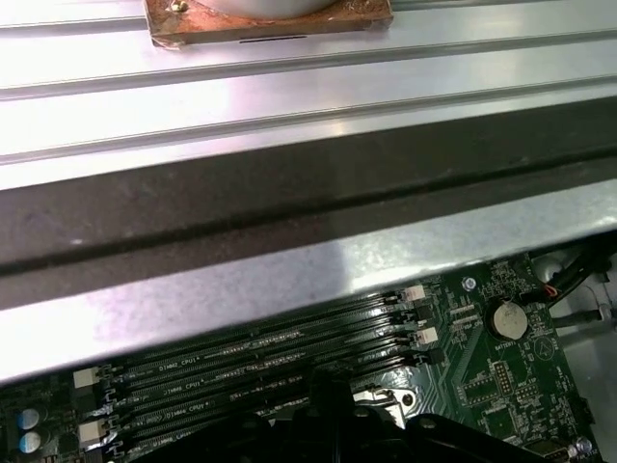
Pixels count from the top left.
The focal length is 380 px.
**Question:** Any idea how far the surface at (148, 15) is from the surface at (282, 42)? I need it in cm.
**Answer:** Somewhere around 8.2 cm.

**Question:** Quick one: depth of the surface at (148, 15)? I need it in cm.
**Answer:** 22.7 cm from the camera.

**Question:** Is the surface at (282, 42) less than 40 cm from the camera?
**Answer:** yep

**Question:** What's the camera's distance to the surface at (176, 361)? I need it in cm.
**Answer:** Around 17.5 cm.

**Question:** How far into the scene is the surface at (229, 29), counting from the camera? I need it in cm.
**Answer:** Somewhere near 23.4 cm.

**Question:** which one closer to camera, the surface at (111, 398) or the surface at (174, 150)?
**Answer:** The surface at (111, 398) is in front.

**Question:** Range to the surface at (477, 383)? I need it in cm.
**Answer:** 19.8 cm or so.

